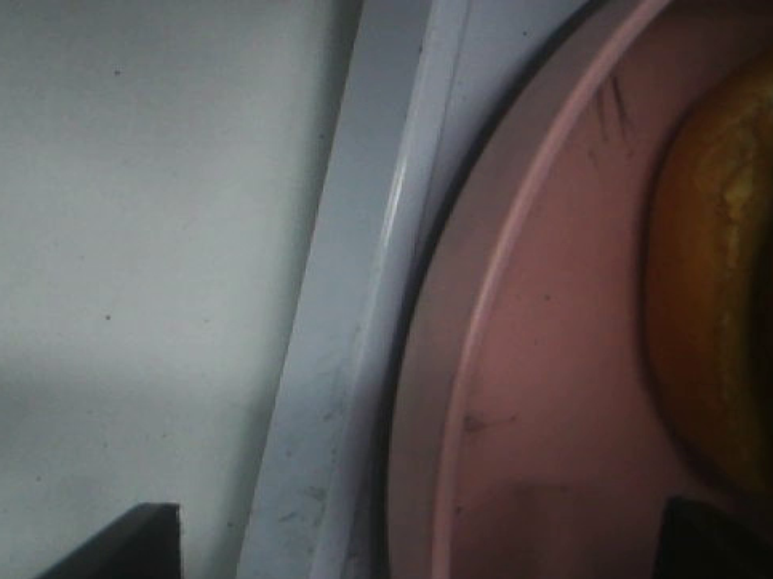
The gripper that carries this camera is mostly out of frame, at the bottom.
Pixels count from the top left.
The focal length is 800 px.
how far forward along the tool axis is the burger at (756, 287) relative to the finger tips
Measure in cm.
Looks like 6.3 centimeters.
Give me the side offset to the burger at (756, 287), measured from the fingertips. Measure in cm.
Roughly 7.3 centimeters right.
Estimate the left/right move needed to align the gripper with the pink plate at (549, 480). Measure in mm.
Probably 31 millimeters right.
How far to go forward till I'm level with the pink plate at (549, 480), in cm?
5.9 centimeters from the fingertips.
